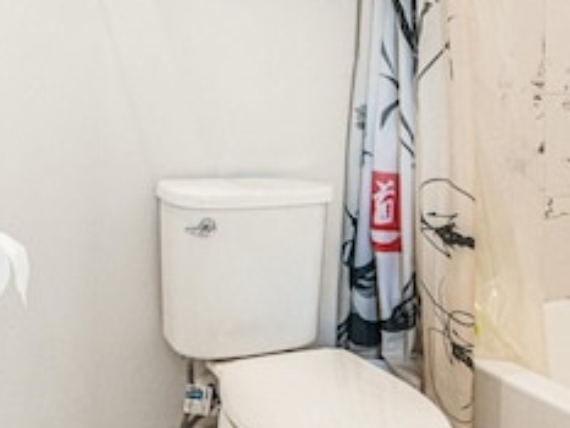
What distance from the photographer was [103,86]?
1638 mm

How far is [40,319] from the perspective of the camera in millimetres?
1664

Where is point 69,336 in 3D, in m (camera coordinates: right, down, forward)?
(-0.49, 0.27, 1.70)

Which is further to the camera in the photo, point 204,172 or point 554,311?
point 554,311

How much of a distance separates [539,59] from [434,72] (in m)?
0.54

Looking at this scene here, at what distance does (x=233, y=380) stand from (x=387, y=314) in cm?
48

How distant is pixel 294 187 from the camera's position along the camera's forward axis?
164cm

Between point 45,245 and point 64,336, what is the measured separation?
212 mm

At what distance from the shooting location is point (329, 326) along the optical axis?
194 centimetres

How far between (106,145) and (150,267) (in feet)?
1.00

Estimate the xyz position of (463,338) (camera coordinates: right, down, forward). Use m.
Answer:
(0.39, 0.27, 1.74)

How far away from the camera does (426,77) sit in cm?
173

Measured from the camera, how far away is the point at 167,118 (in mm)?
1710

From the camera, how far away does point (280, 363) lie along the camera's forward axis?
1567 mm

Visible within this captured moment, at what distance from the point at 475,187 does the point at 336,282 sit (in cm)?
43

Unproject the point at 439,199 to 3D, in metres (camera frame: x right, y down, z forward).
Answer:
(0.35, -0.04, 1.76)

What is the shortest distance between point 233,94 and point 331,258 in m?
0.49

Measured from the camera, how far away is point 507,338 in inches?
72.0

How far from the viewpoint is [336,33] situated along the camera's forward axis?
1.87 metres

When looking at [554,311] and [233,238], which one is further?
[554,311]

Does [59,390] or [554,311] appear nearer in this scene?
[59,390]
